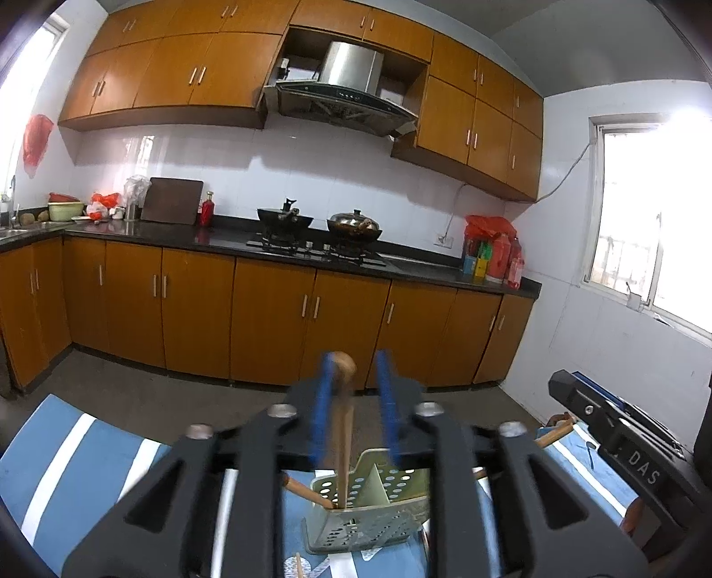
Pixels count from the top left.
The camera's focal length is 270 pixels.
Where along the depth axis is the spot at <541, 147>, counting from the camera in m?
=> 1.62 m.
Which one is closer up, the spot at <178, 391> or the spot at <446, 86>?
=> the spot at <178, 391>
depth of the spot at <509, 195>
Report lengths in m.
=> 1.86 m.
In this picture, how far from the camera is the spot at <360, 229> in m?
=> The spot at <360, 229> sits about 1.47 m away.
